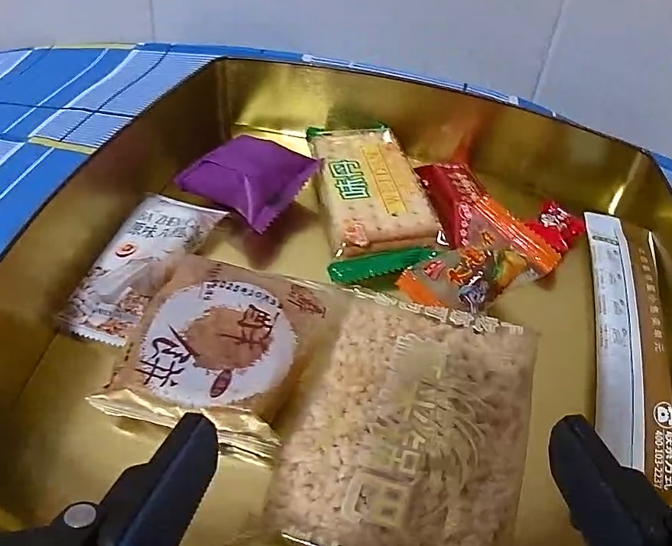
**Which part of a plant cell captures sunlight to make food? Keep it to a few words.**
The chloroplast

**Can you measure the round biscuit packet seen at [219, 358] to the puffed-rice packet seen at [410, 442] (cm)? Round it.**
7

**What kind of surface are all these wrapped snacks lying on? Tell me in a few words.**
The bottom of a gold-coloured tin

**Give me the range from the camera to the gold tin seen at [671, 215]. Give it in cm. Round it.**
20

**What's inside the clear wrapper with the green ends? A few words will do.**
Rectangular biscuits or crackers

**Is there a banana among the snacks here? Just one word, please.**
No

